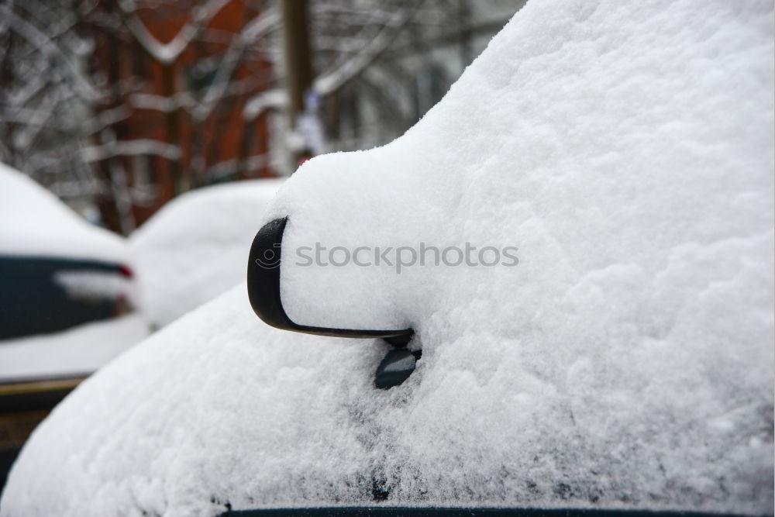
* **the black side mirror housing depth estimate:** 87 cm
